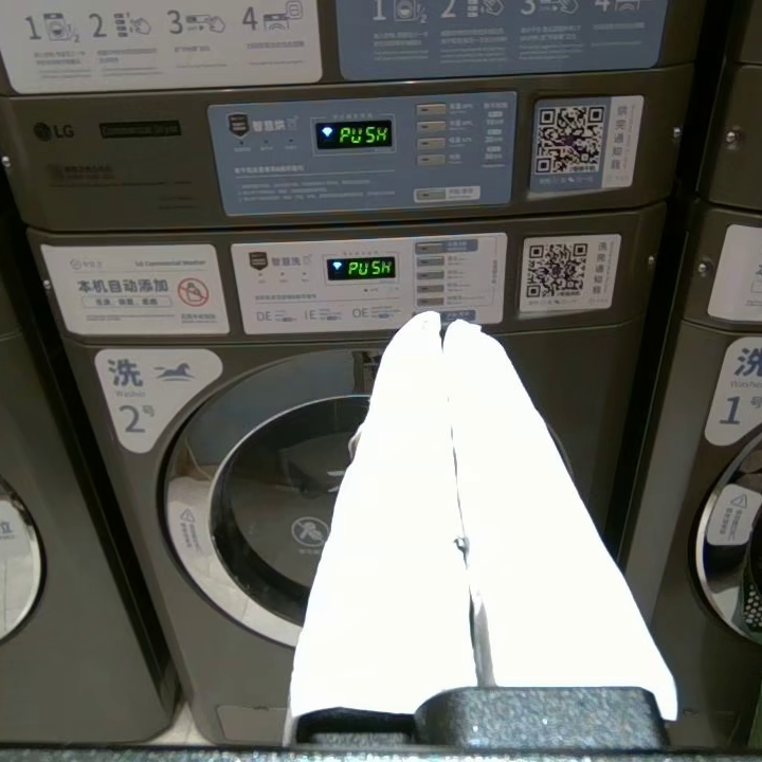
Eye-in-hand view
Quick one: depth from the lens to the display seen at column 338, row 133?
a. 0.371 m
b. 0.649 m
b. 0.649 m
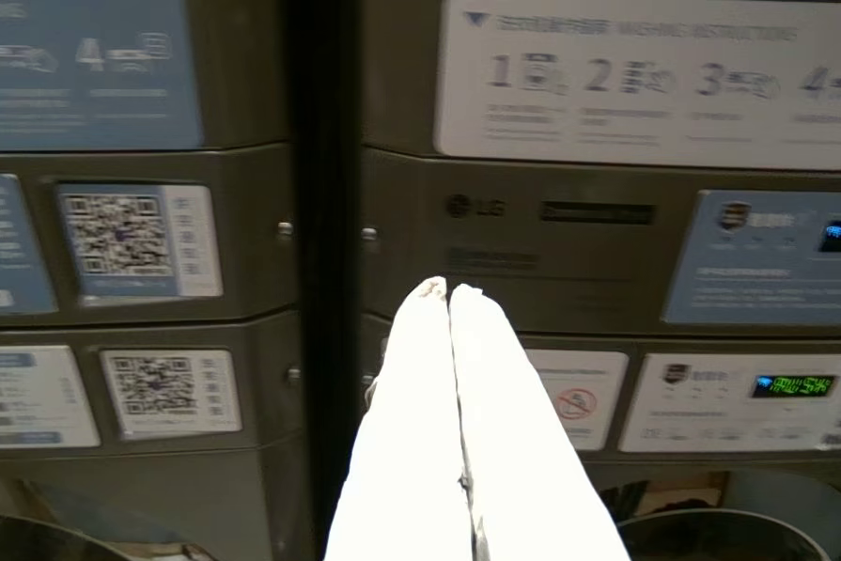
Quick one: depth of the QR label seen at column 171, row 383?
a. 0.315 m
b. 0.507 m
b. 0.507 m
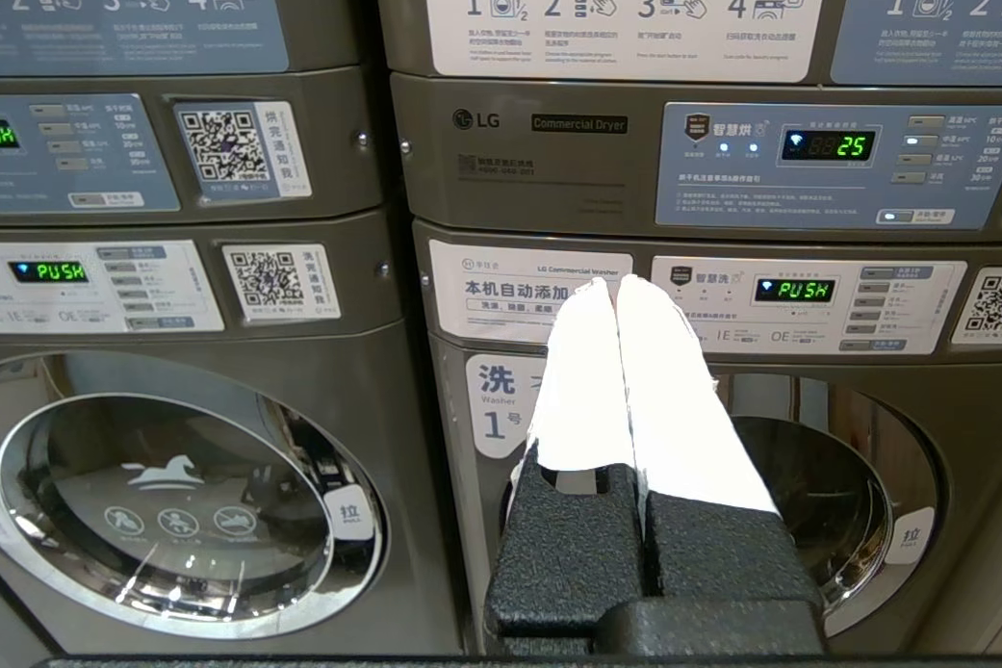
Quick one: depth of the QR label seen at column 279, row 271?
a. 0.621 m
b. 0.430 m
a. 0.621 m
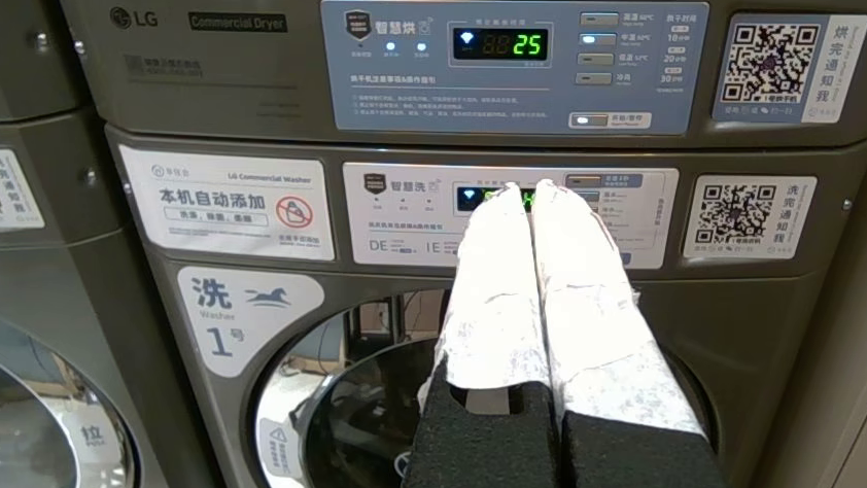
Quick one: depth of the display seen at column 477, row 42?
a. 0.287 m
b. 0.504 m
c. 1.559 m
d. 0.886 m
b. 0.504 m
